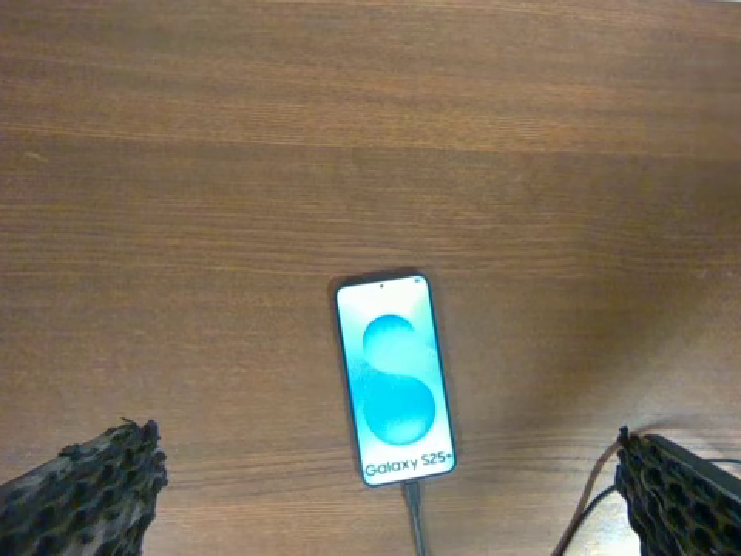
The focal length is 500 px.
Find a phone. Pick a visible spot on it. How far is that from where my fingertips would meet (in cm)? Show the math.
Where the fingertips would meet: pixel (395, 456), depth ≈ 9.5 cm
Phone: pixel (388, 331), depth ≈ 39.3 cm
Ahead = object depth - fingertip depth = 39.3 - 9.5 = 29.8 cm
Right of the fingertips ≈ -0.9 cm
Down from the fingertips ≈ 0.7 cm
Total distance = √(ahead² + right² + down²) = √(29.8² + (-0.9)² + 0.7²) = 29.8 cm
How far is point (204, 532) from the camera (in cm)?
37.7
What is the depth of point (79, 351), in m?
0.37
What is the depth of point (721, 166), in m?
0.45
